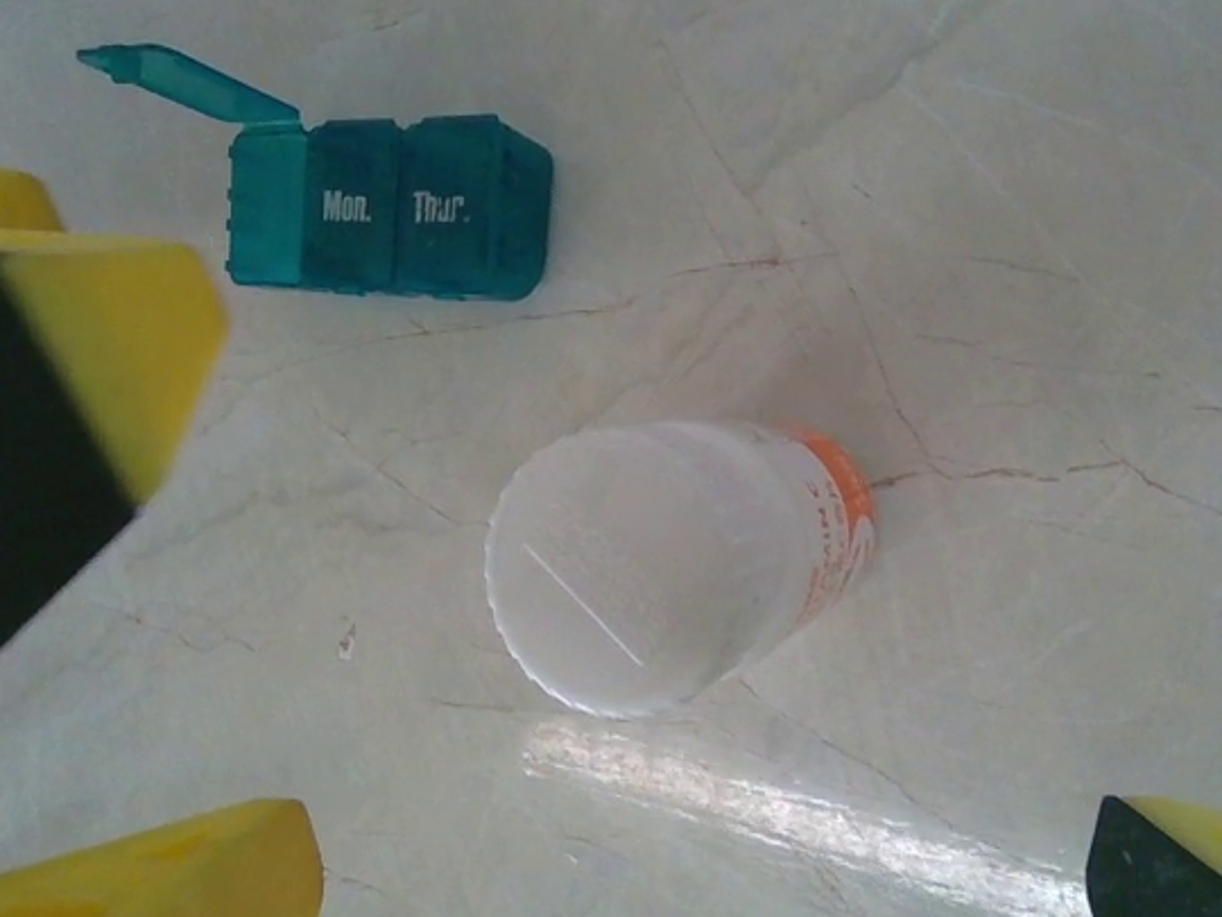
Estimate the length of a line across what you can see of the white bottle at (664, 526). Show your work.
Actual span: about 3.8 cm
Edge pixels: (604, 425), (744, 661)
Span in the image = sqrt((744 - 604)^2 + (661 - 425)^2) = 274 px
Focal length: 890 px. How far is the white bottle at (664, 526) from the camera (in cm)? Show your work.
Depth = focal length * actual span / span in the image = 890 * 3.8 / 274 = 12.3 cm
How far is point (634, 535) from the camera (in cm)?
12.1
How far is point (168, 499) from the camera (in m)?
0.277
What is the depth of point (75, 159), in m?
0.281
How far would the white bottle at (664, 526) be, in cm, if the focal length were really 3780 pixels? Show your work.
Depth = focal length * actual span / span in the image = 3780 * 3.8 / 274 = 52.4 cm
